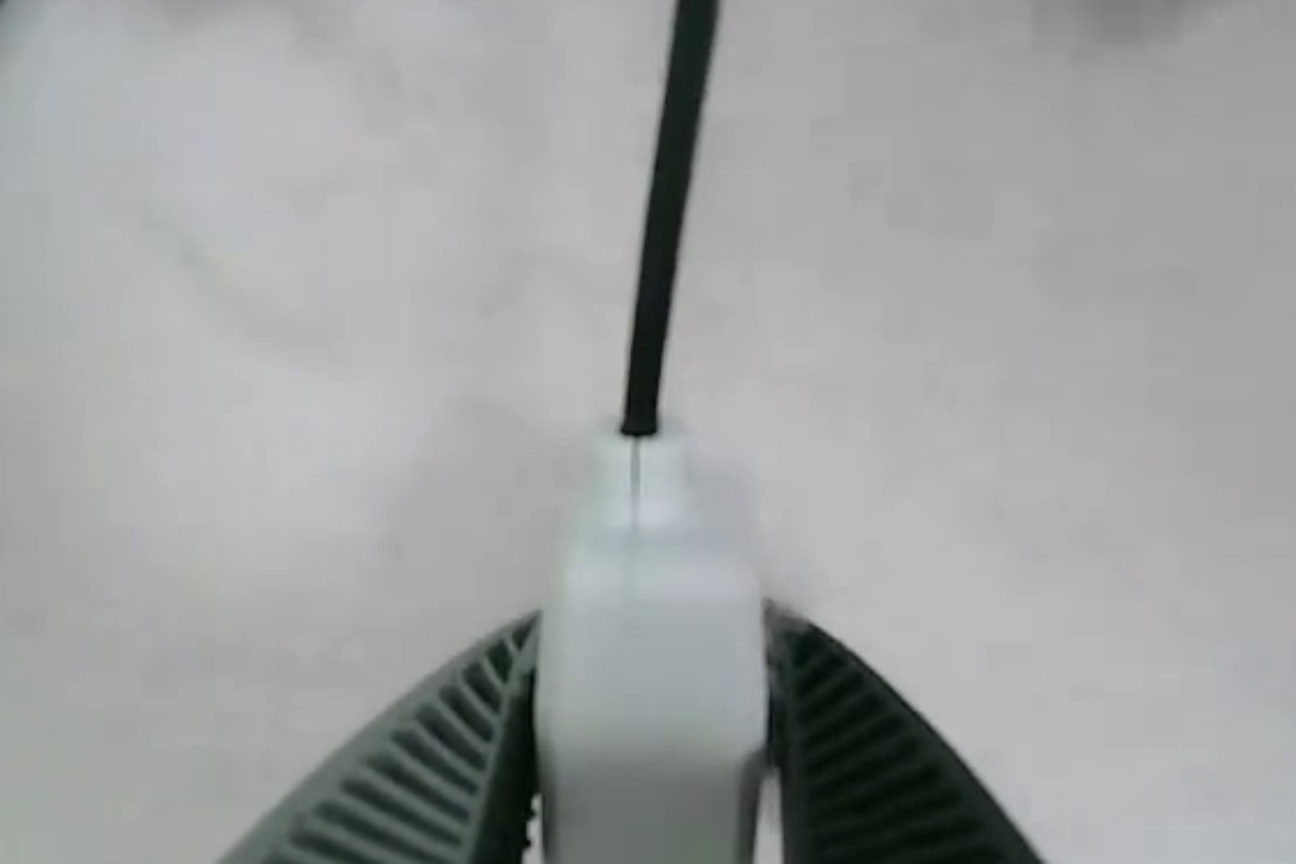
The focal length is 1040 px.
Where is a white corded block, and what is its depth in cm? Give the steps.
Pixel: (652, 682)
Edge pixels: (536, 711), (766, 711)
Size in the image = 766 - 536 = 230 px
True size ≈ 2.3 cm
Depth = focal length × true size / size in the image = 1040 × 2.3 / 230 = 10.4 cm
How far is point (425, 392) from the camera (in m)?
0.12
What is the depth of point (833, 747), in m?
0.10
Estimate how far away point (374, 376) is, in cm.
11.8
